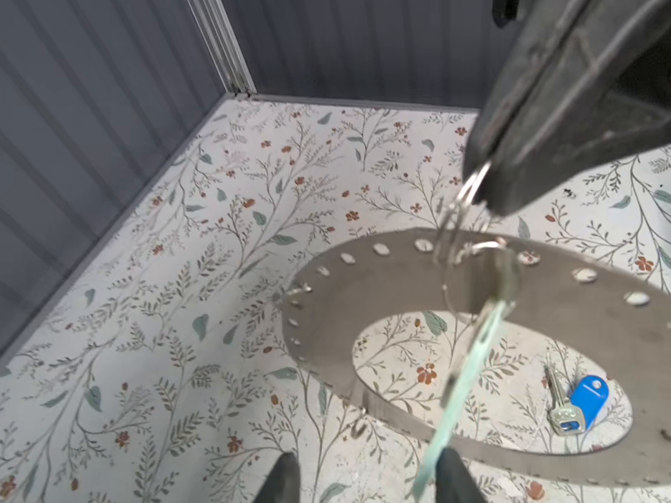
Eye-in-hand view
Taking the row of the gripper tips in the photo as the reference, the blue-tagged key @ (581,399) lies above it.
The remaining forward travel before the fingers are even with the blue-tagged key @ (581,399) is 17.7 centimetres.
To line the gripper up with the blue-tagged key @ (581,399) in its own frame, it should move 17.7 centimetres to the right and 16.9 centimetres down.
